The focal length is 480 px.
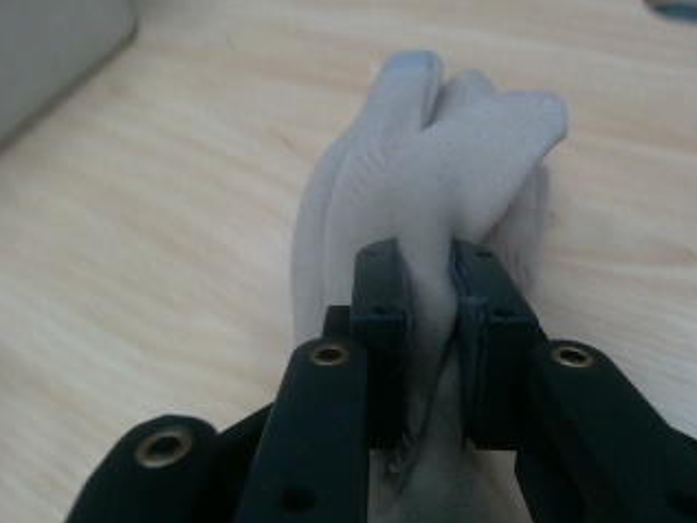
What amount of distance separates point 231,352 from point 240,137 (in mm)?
116

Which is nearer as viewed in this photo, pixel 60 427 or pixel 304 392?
pixel 304 392

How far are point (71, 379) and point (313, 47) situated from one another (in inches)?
8.12

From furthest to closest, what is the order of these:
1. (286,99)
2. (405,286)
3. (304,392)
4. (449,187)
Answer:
(286,99)
(449,187)
(405,286)
(304,392)

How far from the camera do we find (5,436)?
177 millimetres

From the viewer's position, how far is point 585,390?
0.205 feet

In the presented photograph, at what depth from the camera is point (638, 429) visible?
54 millimetres

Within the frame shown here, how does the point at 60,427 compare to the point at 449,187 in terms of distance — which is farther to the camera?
the point at 60,427

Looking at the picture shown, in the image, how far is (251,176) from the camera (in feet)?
0.738

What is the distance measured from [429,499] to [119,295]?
0.159m

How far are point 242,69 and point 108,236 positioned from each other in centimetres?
12.1

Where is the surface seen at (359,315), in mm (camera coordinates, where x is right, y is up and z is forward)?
(2, -9, 79)

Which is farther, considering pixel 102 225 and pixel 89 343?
pixel 102 225

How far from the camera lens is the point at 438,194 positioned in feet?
0.399

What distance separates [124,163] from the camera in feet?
0.808

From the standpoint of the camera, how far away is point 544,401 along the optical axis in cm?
6.5

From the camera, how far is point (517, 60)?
0.236 meters

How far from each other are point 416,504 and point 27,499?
0.142 metres

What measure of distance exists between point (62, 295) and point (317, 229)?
117 millimetres

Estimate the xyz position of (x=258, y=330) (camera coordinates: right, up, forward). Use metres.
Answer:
(-0.033, -0.026, 0.180)

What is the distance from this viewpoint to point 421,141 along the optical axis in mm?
141

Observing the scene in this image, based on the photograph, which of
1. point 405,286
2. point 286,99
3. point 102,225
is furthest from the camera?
point 286,99

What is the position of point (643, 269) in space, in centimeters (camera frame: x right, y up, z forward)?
(10.5, -0.3, 16.4)
